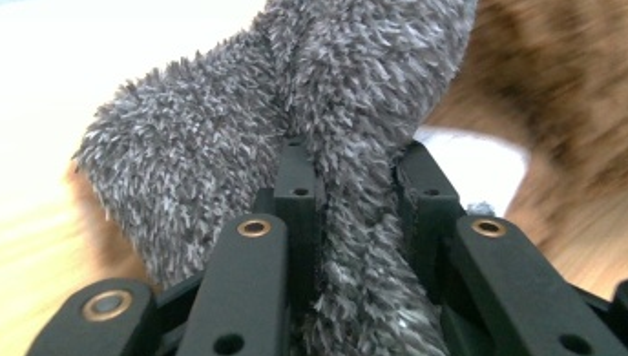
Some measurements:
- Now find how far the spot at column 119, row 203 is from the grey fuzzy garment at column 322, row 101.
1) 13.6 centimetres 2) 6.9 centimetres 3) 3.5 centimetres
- 2)
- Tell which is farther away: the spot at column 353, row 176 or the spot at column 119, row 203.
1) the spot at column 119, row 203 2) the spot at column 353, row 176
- 1)
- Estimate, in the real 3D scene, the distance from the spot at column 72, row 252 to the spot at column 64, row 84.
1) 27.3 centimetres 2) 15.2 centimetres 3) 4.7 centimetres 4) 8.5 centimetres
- 2)
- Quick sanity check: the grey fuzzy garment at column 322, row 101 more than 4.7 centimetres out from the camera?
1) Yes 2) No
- 1)
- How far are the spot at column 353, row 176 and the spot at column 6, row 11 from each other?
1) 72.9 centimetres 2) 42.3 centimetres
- 2)
